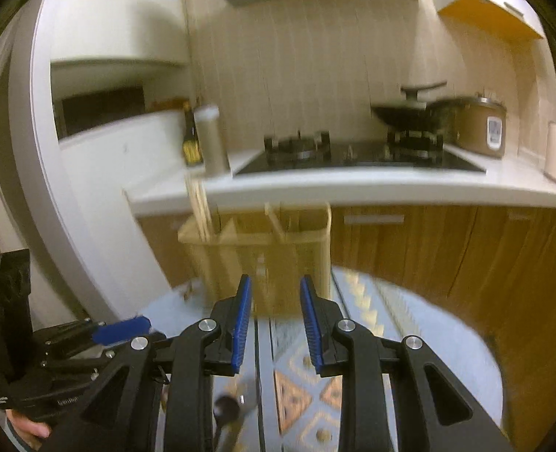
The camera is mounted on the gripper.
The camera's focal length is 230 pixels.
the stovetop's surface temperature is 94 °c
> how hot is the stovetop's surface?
94 °c
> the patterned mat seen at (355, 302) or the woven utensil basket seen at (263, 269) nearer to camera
The woven utensil basket.
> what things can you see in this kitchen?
tan box, patterned table covering, stove, pans, bottle, cabinets, gripper
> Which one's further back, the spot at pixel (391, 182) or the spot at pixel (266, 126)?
The spot at pixel (266, 126).
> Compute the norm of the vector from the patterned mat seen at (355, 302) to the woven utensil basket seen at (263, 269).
Around 155 mm.
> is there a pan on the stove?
yes, there is
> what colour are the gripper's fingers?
black
